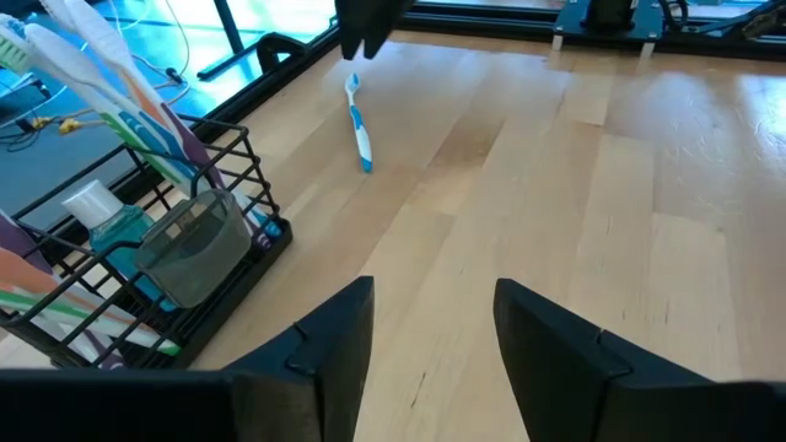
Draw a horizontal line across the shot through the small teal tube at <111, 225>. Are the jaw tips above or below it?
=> below
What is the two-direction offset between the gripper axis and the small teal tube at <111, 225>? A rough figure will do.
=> left 177 mm, down 23 mm
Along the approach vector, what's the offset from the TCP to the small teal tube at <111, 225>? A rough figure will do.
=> around 118 mm
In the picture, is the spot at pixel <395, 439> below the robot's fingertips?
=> yes
